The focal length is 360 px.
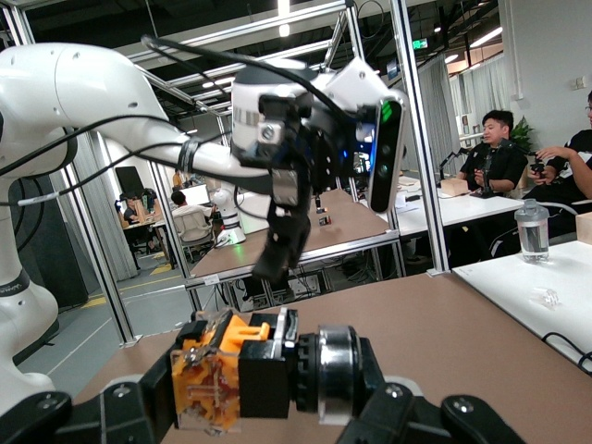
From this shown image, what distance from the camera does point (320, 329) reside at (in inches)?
5.42

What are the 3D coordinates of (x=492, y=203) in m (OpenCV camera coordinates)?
(1.124, -0.113, 2.059)

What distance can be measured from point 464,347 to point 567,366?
0.626 feet

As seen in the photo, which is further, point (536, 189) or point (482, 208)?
point (536, 189)

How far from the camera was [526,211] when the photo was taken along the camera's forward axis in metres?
1.15

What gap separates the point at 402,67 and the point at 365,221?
1229mm

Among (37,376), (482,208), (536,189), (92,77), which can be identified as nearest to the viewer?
(92,77)

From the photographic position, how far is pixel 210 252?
2450 millimetres

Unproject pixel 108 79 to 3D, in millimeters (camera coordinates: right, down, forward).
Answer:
(-225, -172, 422)

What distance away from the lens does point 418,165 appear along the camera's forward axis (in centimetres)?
119.3

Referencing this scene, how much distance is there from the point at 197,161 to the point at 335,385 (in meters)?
0.36

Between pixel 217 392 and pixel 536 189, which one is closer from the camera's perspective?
pixel 217 392

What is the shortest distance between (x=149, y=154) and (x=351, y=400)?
1.318 feet

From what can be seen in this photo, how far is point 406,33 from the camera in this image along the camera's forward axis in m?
1.10

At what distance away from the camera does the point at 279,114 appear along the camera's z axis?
11.97 inches

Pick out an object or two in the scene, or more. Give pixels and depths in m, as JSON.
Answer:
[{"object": "switch", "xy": [260, 375], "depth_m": 0.118}]

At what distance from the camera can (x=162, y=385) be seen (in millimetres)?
121

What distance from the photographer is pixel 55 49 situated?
0.43m
